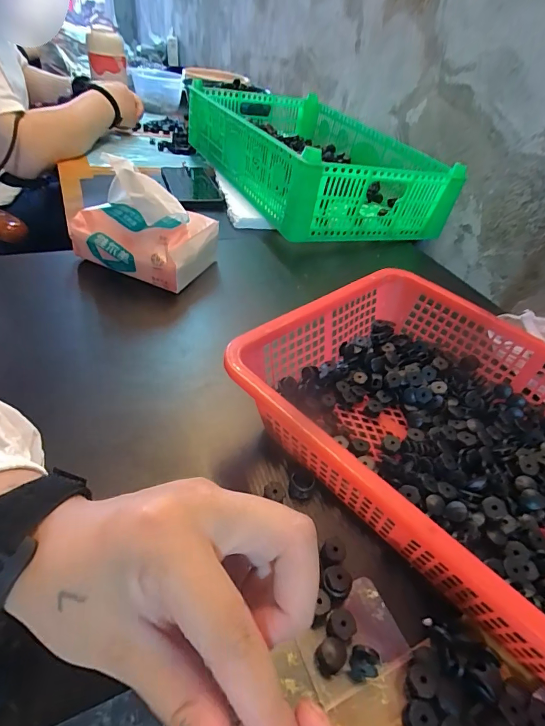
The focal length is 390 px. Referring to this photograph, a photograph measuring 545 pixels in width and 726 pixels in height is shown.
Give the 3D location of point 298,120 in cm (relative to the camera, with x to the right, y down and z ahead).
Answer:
(5.9, -54.6, 87.2)

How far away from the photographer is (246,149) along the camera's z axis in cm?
59.5

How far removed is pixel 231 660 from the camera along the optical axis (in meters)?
0.116

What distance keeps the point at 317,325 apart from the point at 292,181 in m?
0.268

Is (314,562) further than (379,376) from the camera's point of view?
No

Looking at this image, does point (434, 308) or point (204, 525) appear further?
point (434, 308)

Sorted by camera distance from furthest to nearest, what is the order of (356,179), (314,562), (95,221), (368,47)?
(368,47)
(356,179)
(95,221)
(314,562)

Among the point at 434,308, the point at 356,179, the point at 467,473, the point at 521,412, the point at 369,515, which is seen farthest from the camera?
the point at 356,179

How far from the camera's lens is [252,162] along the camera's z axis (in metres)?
0.589

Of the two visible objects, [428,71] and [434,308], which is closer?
[434,308]

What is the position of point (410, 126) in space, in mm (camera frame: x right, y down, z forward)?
(255, -437, 713)

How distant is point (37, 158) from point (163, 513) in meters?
0.724

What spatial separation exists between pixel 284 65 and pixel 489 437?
1126mm

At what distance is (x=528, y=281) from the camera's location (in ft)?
1.847

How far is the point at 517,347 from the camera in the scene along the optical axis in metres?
0.321

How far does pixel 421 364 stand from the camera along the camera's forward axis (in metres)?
0.340

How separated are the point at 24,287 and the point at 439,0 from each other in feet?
2.468

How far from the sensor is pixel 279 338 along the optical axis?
0.283 metres

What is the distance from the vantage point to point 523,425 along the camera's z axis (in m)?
0.311

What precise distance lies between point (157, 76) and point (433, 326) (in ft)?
3.436

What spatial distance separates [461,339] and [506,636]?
22.5 cm

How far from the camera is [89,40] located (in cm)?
92.8

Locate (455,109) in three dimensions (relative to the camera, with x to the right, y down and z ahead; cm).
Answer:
(29.7, -41.2, 62.8)
